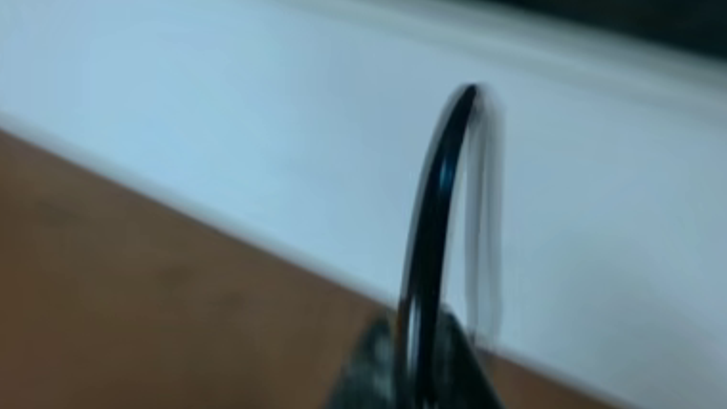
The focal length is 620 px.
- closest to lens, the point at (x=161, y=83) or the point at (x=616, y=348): The point at (x=616, y=348).
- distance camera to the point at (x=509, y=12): 21.7 inches.
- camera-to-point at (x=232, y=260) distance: 32.6 inches.
